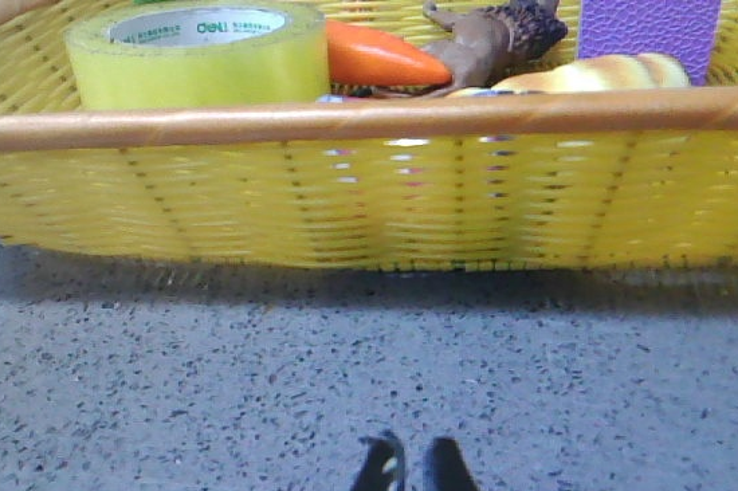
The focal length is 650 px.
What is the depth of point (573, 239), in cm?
20.2
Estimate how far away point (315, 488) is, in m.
0.164
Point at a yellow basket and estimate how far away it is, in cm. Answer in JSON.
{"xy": [415, 187], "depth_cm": 18.4}
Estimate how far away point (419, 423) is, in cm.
18.0
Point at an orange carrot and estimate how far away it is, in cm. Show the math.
Location: (381, 58)
Endpoints: (387, 87), (389, 34)
Size in pixels = √((389 − 387)² + (87 − 34)²) = 53 px
Actual size ≈ 2.6 cm
Depth = focal length × actual size / size in pixels = 650 × 2.6 / 53 = 31.9 cm
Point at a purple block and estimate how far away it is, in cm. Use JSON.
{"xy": [648, 28], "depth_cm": 30.4}
